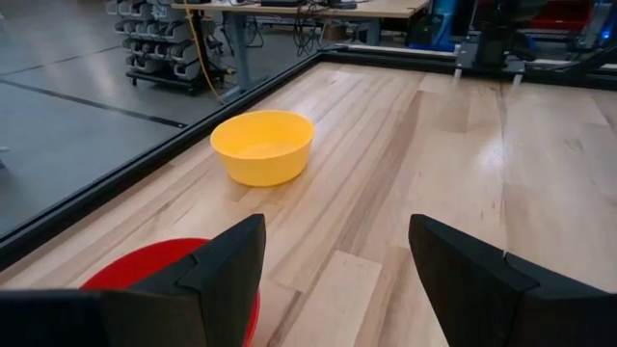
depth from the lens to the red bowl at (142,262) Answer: 0.221 metres
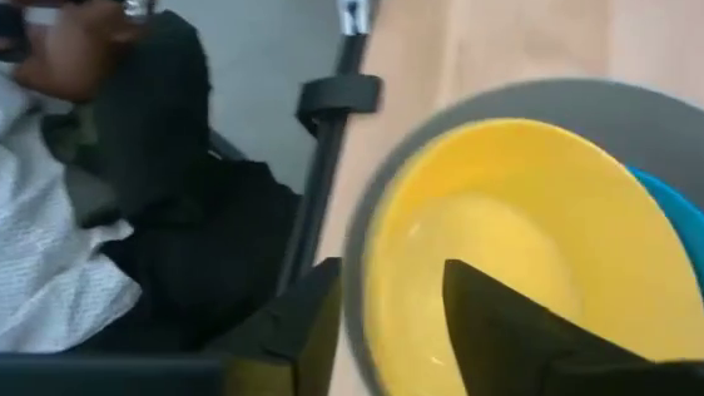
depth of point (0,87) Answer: 0.499 metres
